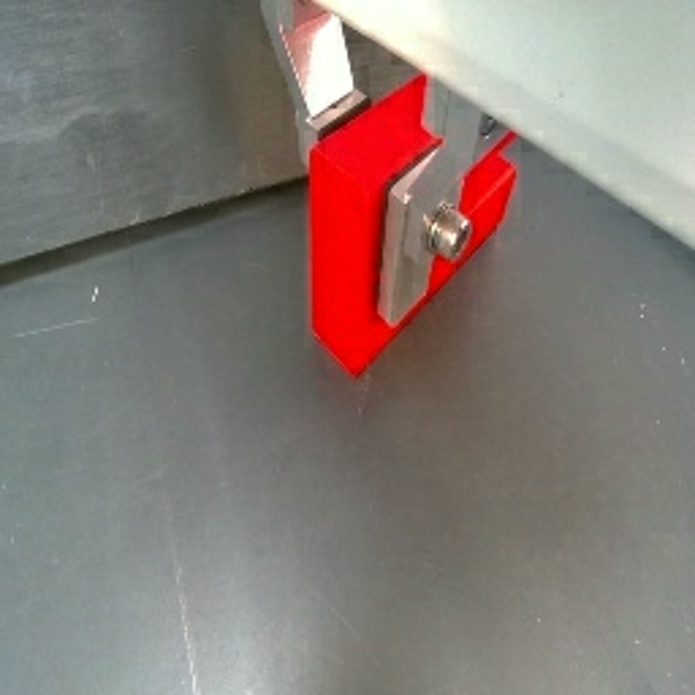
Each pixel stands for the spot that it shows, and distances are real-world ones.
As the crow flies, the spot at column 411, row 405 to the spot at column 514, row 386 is 4 centimeters.
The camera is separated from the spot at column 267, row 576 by 13 centimeters.
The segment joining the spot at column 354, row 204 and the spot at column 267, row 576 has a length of 8 centimeters.
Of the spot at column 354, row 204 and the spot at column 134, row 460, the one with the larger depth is the spot at column 134, row 460.
